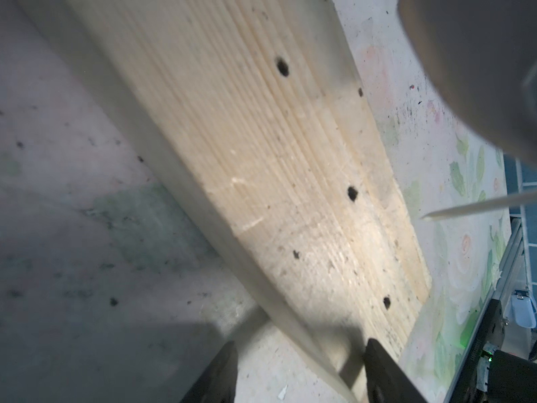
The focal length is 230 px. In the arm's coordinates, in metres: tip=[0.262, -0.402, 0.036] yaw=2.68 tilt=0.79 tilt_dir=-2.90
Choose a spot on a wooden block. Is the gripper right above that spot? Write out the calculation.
Wooden block: at (225, 84)
Going straight down, the gripper lands at: (300, 344)
Gap right in the picture: about -0.036 m
Gap up in the picture: about 0.085 m
Picture right, in the arm's axes = (cos(yaw), sin(yaw)) = (cos(2.68), sin(2.68)) = (-0.895, 0.445)
Picture up, in the arm's axes = (-sin(yaw), cos(yaw)) = (-0.445, -0.895)
Move = gap right * picture right + gap up * picture up = -0.036 * (-0.895, 0.445) + 0.085 * (-0.445, -0.895) = (-0.006, -0.092) m
New position = tip + move = (0.262, -0.402) + (-0.006, -0.092) = (0.256, -0.494) m
Distance to move = sqrt((-0.006)^2 + (-0.092)^2) = 0.092 m
Lined up (within 0.02 m)? 0.092 >= 0.02, so no
